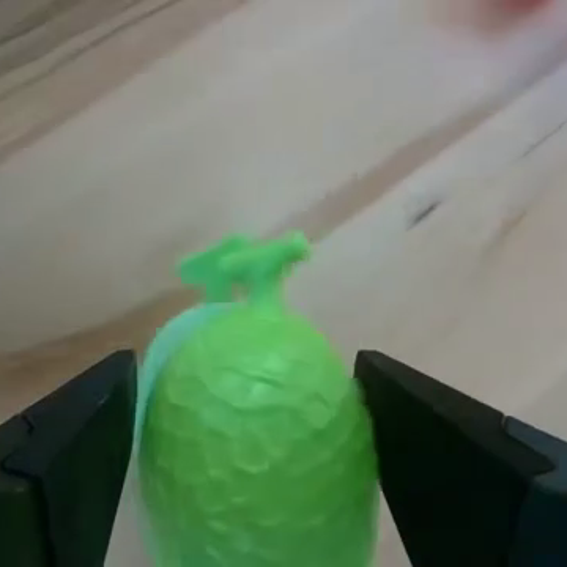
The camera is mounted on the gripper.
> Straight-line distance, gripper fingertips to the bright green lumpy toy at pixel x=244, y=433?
Distance from the fingertips to the bright green lumpy toy at pixel x=244, y=433: 2.5 cm.
